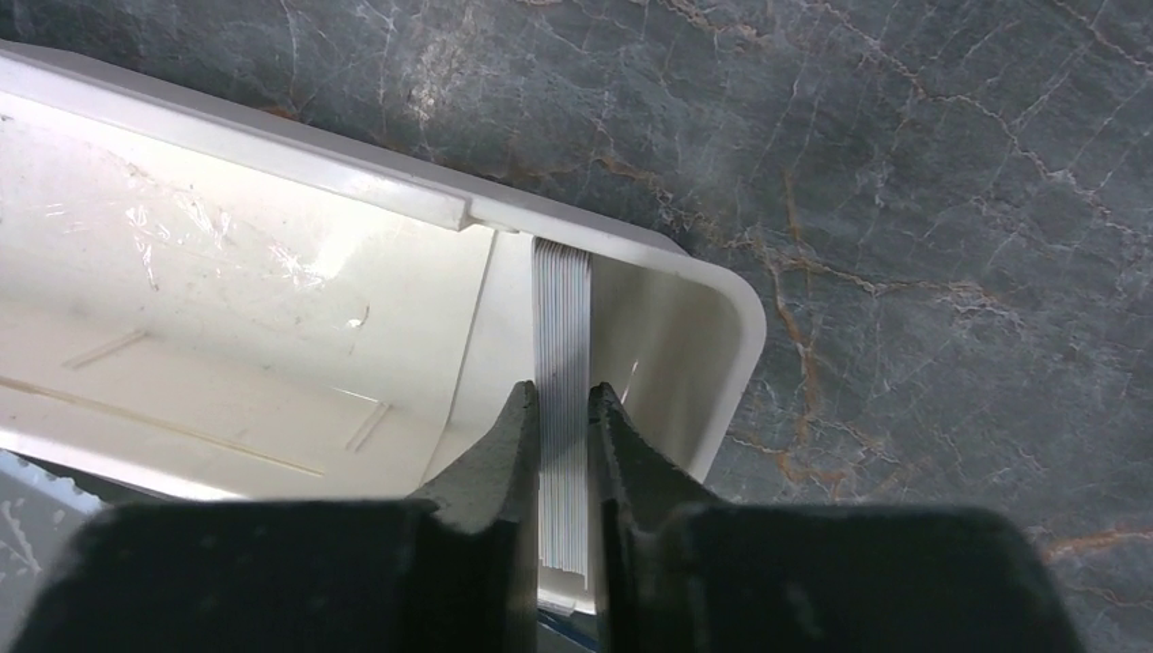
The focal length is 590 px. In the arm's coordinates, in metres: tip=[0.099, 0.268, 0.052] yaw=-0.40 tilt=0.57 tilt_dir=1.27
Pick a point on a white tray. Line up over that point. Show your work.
White tray: at (265, 278)
Spot straight below the gripper: (567, 394)
Error right in the picture ≈ -0.100 m
Error up in the picture ≈ 0.018 m
Picture right, in the arm's axes = (cos(yaw), sin(yaw)) = (cos(-0.40), sin(-0.40)) = (0.921, -0.389)
Picture up, in the arm's axes = (-sin(yaw), cos(yaw)) = (0.389, 0.921)
Move = error right × picture right + error up × picture up = -0.100 × (0.921, -0.389) + 0.018 × (0.389, 0.921) = (-0.085, 0.055) m
New position = tip + move = (0.099, 0.268) + (-0.085, 0.055) = (0.014, 0.323) m
Distance to move = √((-0.085)² + 0.055²) = 0.101 m
Already lined up (within 0.02 m)? 0.101 ≥ 0.02, so no
